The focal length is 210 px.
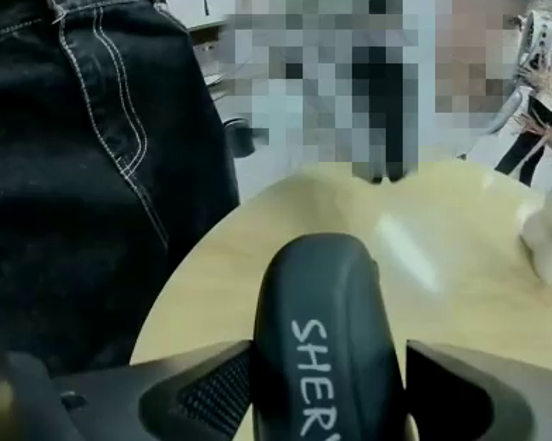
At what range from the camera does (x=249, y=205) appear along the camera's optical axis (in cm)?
23.7

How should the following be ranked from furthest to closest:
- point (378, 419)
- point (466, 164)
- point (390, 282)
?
point (466, 164) → point (390, 282) → point (378, 419)

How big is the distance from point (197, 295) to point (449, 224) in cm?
25.3

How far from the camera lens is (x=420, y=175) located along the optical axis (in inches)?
9.17

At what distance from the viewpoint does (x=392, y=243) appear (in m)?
0.17

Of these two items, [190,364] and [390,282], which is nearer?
[190,364]

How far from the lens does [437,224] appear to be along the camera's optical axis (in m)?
0.18

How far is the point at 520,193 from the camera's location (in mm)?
179

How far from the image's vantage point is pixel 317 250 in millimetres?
113

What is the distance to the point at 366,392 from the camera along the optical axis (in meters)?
0.07

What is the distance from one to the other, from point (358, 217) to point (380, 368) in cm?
15.0

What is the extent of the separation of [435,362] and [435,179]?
0.800 feet

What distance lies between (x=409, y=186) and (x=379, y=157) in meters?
0.14

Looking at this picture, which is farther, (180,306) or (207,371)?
(180,306)

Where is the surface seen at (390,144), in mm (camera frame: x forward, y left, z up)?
(119, -71, 51)

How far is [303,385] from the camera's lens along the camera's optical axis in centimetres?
7.1

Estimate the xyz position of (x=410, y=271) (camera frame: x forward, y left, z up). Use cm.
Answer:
(15.2, -11.2, -4.3)

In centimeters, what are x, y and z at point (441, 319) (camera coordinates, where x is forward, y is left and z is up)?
(11.9, -12.3, -7.6)

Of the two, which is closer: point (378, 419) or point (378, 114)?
point (378, 419)

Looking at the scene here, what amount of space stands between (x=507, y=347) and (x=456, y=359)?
117 mm

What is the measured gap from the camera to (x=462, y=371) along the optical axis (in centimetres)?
4.6

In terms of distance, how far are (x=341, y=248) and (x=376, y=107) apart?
0.301 feet

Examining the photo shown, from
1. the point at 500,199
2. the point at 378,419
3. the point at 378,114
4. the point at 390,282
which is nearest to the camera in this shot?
the point at 378,419
